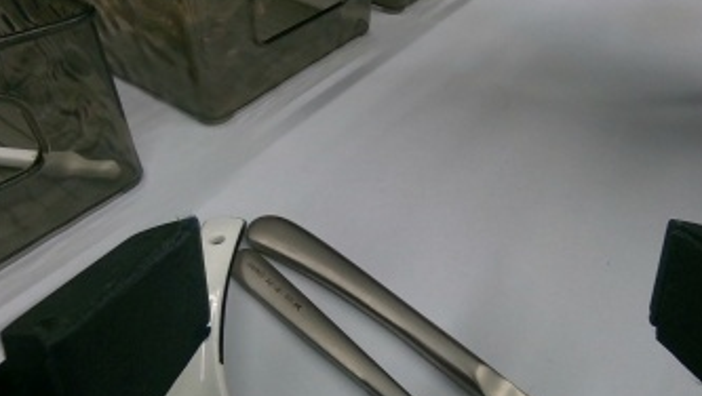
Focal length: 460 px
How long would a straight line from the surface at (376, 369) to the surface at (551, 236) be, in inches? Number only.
4.1
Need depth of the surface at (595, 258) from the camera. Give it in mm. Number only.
197
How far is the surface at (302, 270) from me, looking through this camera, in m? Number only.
0.185
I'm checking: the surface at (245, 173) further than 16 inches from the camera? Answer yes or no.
No.
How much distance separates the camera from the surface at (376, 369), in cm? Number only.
15.5
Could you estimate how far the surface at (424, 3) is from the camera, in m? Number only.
0.371
